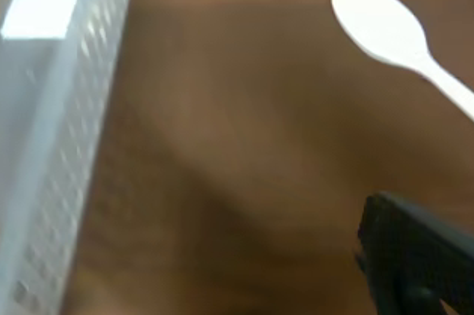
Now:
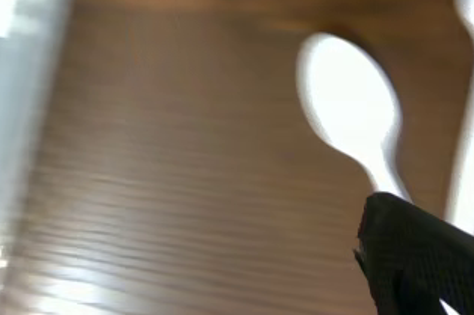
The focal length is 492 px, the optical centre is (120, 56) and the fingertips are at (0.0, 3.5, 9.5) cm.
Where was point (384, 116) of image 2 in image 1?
[416, 33]
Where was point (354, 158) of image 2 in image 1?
[406, 66]
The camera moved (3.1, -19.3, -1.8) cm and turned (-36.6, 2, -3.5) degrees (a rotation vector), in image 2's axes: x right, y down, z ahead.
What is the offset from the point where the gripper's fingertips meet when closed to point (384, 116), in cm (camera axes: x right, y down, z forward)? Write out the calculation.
Match in image 1: (416, 33)
Lens distortion: small
With the camera's turn undone = (416, 33) rotated by (36.6, -2, 3.5) degrees = (480, -314)
Parallax in y = -314 - 116 = -430 px
Pixels from centre = -314 - 56 = -370 px
Depth = (focal length · move down - pixels from centre · move ahead) / parallax = (492 · (-19.3) - (-370) · (-1.8)) / (-430) = (-9495.6 - 666) / (-430) = -10161.6 / (-430) = 23.6 cm
Right of the camera = (x - centre x) · depth / focal length = (384 - 120) · 23.6 / 492 = 12.7 cm
Down from the camera = (y - centre y) · depth / focal length = (116 - 56) · 23.6 / 492 = 2.9 cm
From the fingertips = (right, down, depth) - fingertips = (12.7, 2.9, 23.6) - (0.0, 3.5, 9.5) = (12.7, -0.6, 14.1) cm
Between the fingers? no
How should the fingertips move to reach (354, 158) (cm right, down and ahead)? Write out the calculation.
Match in image 1: (406, 66)
Lens distortion: small
With the camera's turn undone = (406, 66) rotated by (36.6, -2, 3.5) degrees = (449, -267)
Parallax in y = -267 - 158 = -425 px
Pixels from centre = -267 - 56 = -323 px
Depth = (focal length · move down - pixels from centre · move ahead) / parallax = (492 · (-19.3) - (-323) · (-1.8)) / (-425) = (-9495.6 - 581.4) / (-425) = -10077 / (-425) = 23.7 cm
Right of the camera = (x - centre x) · depth / focal length = (354 - 120) · 23.7 / 492 = 11.3 cm
Down from the camera = (y - centre y) · depth / focal length = (158 - 56) · 23.7 / 492 = 4.9 cm
From the fingertips = (right, down, depth) - fingertips = (11.3, 4.9, 23.7) - (0.0, 3.5, 9.5) = (11.3, 1.4, 14.2) cm
Between the fingers? no
